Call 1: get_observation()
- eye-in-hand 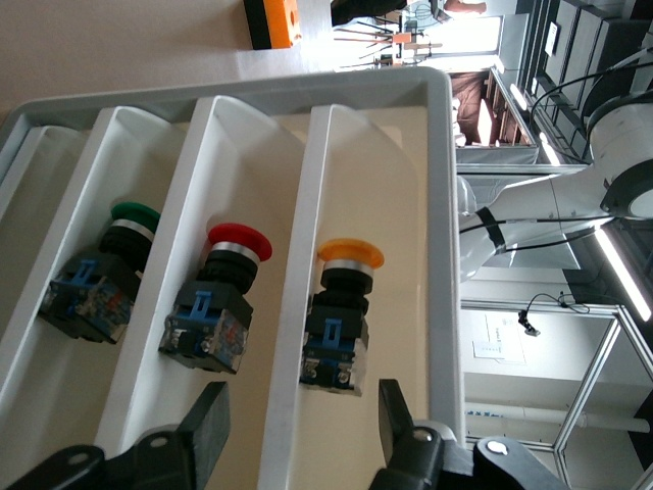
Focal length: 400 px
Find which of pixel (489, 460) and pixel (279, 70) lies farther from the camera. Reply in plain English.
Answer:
Of pixel (489, 460) and pixel (279, 70), the more remote from the camera is pixel (279, 70).
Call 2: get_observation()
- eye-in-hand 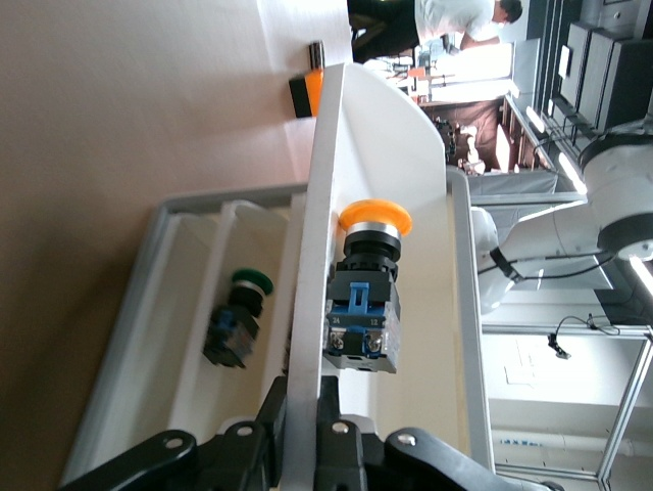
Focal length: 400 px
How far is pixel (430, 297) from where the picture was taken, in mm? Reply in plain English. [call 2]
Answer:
The distance between the lens and pixel (430, 297) is 285 millimetres.
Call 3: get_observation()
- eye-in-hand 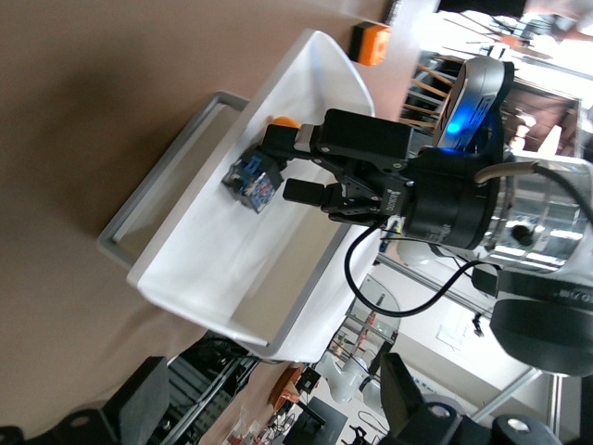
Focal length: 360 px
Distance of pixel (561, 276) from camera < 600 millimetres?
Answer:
Yes
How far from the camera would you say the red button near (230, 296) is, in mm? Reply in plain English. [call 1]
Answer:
The red button near (230, 296) sits 198 millimetres from the camera.
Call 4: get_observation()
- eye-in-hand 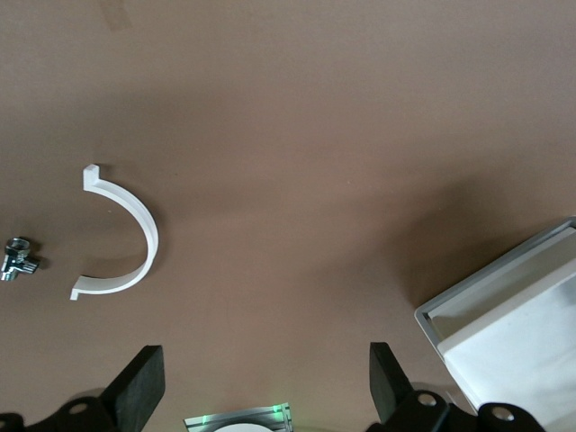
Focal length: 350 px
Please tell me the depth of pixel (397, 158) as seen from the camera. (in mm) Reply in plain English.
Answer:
The camera is separated from pixel (397, 158) by 445 millimetres.
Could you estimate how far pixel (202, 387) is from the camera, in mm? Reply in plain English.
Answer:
The camera is separated from pixel (202, 387) by 603 millimetres.
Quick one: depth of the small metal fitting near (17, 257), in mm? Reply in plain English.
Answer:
The camera's distance to the small metal fitting near (17, 257) comes out to 437 millimetres.
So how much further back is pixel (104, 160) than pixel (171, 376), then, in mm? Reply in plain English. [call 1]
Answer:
The difference in camera distance, pixel (104, 160) minus pixel (171, 376), is 44 millimetres.
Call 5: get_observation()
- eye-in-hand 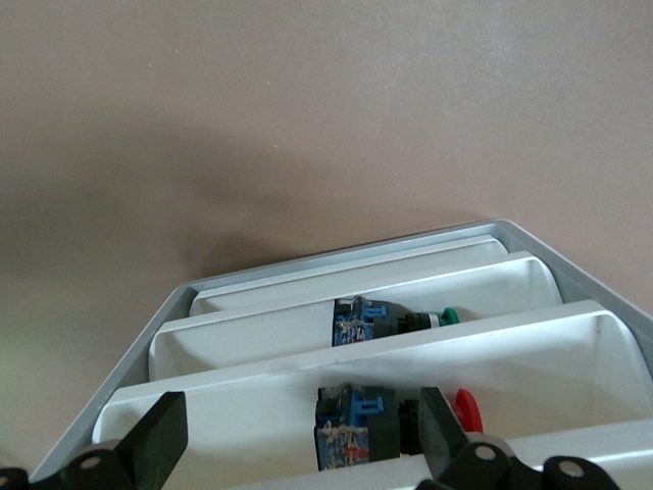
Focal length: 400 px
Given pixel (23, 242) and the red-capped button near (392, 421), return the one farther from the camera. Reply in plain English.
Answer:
Of pixel (23, 242) and the red-capped button near (392, 421), the one farther from the camera is pixel (23, 242).
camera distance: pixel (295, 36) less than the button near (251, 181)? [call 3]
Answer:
No
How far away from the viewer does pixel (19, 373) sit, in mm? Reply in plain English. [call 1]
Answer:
Pixel (19, 373) has a depth from the camera of 185 millimetres.
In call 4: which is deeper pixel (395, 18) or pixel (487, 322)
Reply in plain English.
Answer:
Of pixel (395, 18) and pixel (487, 322), the one sitting further away is pixel (487, 322).
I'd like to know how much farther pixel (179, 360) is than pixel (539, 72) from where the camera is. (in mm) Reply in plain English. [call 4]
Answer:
Seen from the camera, pixel (179, 360) lies further off than pixel (539, 72) by about 156 millimetres.
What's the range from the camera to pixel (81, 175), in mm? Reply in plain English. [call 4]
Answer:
The z-distance from the camera to pixel (81, 175) is 413 millimetres.
